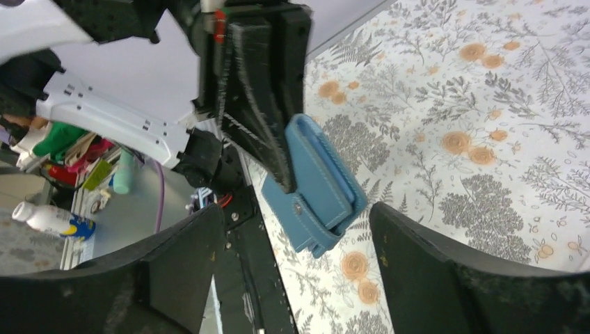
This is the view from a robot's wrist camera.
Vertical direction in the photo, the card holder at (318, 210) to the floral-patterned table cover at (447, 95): up.
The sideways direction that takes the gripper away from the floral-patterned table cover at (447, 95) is left.
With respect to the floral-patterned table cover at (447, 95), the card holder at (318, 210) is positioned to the left in the frame.
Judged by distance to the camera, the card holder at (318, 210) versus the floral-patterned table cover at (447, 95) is closer.
